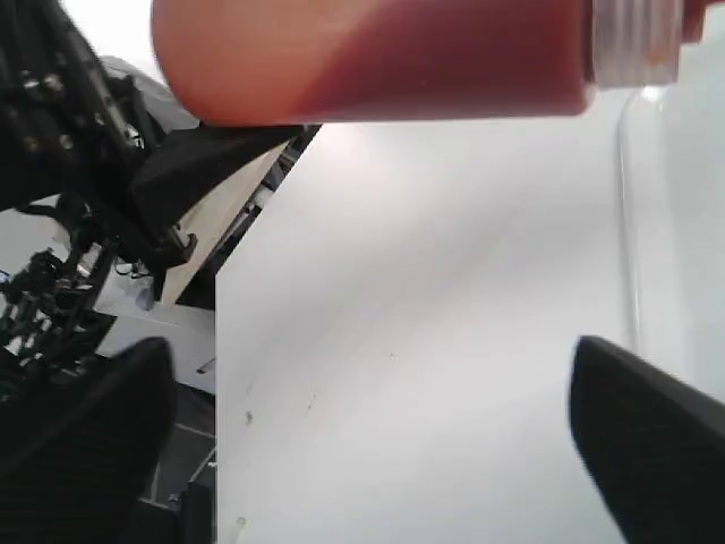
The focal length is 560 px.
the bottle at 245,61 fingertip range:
10.0cm.
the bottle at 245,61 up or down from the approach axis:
Up.
